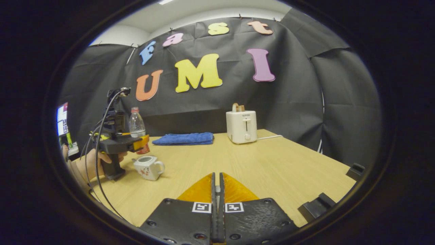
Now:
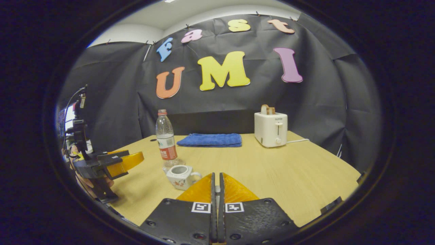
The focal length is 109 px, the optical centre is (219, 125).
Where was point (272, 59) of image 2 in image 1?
[245, 60]
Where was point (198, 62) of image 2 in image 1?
[175, 65]
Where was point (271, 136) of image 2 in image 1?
[240, 132]
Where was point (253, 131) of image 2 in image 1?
[225, 130]
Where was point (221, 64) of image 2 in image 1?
[196, 66]
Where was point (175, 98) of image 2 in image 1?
[152, 100]
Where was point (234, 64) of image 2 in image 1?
[208, 66]
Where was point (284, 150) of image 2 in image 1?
[255, 146]
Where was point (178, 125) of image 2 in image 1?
[155, 126]
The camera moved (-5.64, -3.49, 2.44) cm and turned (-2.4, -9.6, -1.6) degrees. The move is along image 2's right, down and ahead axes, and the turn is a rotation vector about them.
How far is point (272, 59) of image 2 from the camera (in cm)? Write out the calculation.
Same point in image 1: (245, 60)
Lens distortion: too large to triangulate
Depth ≈ 53.5 cm
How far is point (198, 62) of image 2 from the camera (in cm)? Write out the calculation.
Same point in image 1: (175, 65)
Lens distortion: too large to triangulate
Depth ≈ 74.1 cm
